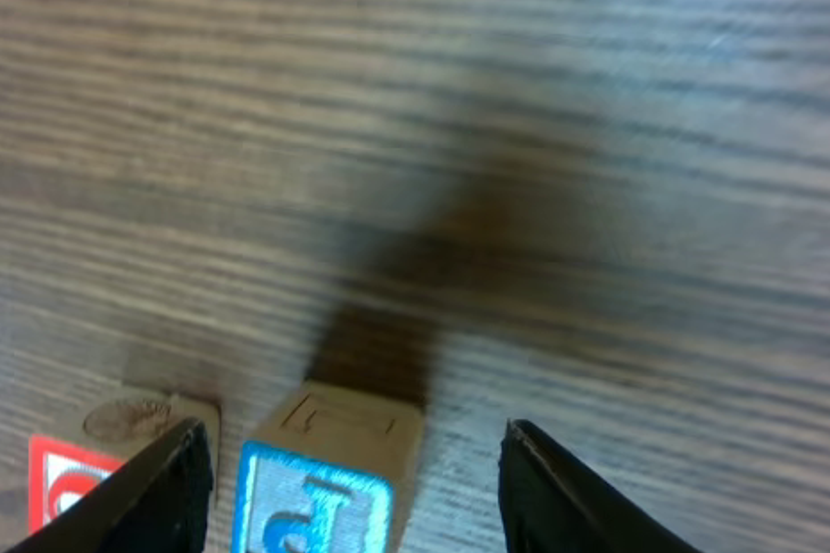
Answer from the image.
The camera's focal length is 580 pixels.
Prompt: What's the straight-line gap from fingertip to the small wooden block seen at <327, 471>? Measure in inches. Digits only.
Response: 0.4

